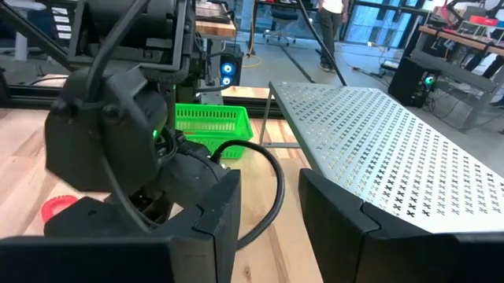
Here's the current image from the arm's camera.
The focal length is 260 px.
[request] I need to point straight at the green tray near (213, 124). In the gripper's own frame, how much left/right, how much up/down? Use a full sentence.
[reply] It's 9.0 cm left and 9.8 cm down in the gripper's frame.
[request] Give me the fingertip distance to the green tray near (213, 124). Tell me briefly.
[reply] I estimate 43.1 cm.
